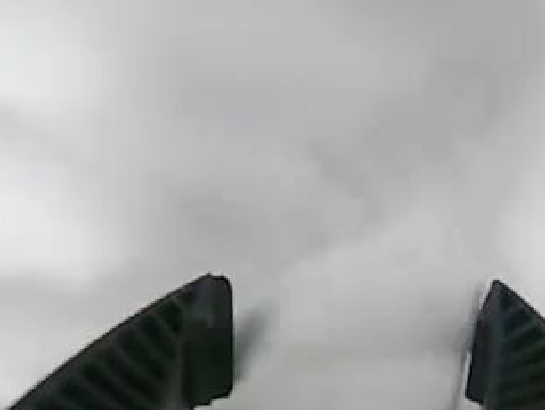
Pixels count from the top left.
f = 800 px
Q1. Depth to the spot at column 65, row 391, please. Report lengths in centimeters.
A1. 10.1

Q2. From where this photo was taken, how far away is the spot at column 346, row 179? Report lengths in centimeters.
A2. 20.8

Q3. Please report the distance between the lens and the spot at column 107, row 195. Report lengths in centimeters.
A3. 21.1

